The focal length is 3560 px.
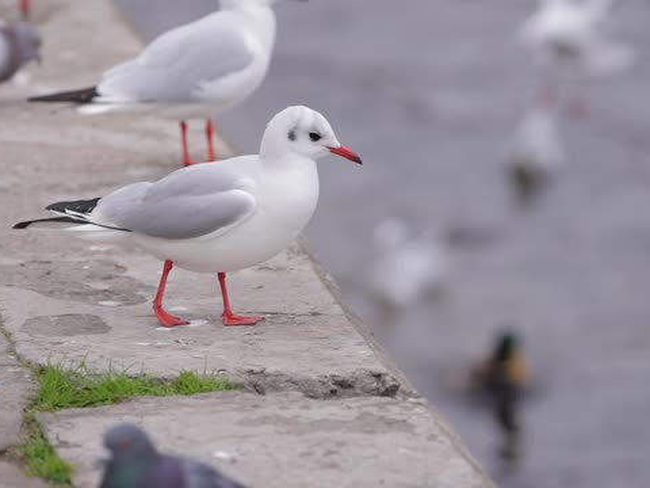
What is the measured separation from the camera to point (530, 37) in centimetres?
3442

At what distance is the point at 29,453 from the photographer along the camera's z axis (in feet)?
29.1

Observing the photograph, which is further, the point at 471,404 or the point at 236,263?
the point at 471,404

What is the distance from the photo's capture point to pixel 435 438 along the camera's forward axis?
357 inches

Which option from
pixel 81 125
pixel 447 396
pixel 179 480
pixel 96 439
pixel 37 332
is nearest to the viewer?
pixel 179 480

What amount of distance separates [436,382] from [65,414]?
13655mm

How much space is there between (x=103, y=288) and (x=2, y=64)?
523 centimetres

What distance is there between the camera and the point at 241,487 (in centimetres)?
756

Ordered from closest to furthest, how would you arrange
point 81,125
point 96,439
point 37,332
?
point 96,439 → point 37,332 → point 81,125

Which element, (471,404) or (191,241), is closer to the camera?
(191,241)

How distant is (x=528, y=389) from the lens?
914 inches

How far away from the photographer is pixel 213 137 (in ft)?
52.5

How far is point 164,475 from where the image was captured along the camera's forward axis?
24.2 feet

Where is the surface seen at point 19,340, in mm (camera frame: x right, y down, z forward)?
(-901, 286, 10515)

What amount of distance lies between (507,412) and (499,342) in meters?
0.80

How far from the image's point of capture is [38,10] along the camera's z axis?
2073 cm

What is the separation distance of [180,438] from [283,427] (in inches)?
12.7

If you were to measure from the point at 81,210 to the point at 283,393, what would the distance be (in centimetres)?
155

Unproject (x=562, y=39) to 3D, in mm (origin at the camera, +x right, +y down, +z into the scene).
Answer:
(2333, -2000, 34921)

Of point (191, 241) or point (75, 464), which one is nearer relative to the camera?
point (75, 464)

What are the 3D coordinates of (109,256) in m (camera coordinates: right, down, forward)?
(-0.76, 0.05, 12.49)

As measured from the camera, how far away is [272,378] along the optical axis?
9994 mm

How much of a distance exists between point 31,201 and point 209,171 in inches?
105
